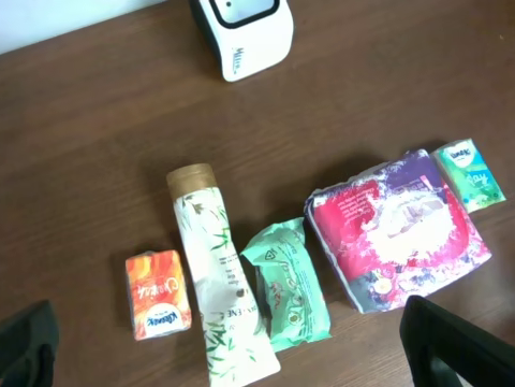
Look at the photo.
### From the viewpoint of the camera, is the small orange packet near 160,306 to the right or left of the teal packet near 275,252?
left

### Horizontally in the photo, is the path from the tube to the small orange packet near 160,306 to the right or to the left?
left

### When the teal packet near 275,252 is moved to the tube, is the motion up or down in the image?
down

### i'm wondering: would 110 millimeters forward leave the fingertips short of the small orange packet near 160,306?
yep

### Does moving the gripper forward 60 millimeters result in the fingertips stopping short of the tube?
yep

